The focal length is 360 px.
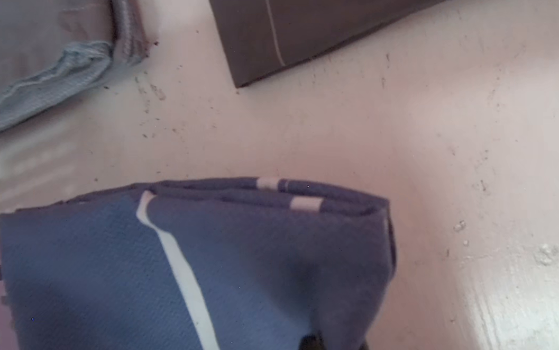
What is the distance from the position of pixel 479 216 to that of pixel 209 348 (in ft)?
0.417

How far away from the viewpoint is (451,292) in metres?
0.167

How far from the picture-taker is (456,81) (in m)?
0.149

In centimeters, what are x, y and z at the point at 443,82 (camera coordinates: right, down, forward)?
(7.6, -4.0, 15.2)

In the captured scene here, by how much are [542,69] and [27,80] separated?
0.962 feet

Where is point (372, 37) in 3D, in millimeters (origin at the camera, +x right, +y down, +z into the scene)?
(45, -62, 163)

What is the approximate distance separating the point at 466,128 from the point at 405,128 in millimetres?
28

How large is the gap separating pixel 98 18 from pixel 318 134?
0.449 feet

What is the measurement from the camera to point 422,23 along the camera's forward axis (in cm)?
15.2

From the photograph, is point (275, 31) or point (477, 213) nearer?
point (477, 213)

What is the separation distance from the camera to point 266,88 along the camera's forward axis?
19.6 centimetres

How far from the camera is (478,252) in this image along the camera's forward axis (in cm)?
15.8

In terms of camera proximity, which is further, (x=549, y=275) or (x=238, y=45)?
(x=238, y=45)

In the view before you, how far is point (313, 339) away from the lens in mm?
91

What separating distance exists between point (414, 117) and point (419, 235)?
55 millimetres

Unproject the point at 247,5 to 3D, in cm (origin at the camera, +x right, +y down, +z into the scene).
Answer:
(-1.5, -7.9, 18.0)

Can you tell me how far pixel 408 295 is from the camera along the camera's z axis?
7.02 inches

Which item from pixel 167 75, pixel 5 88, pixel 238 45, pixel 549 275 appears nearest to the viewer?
pixel 549 275

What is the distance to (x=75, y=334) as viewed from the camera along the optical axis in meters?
0.167

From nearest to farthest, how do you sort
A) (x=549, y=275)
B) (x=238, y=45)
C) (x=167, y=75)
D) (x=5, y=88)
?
(x=549, y=275)
(x=238, y=45)
(x=167, y=75)
(x=5, y=88)

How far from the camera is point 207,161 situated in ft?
0.736

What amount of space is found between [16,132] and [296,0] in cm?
24.5

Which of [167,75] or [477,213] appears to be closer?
[477,213]
